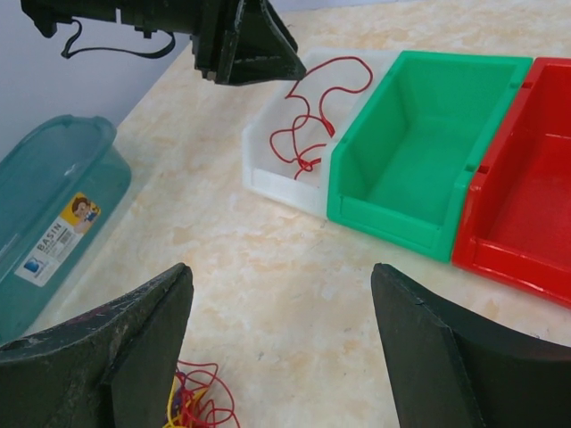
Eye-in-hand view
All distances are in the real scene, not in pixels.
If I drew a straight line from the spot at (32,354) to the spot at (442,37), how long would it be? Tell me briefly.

~555 mm

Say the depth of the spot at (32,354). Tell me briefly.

The spot at (32,354) sits about 65 mm away.

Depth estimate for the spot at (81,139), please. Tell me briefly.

Roughly 658 mm from the viewpoint.

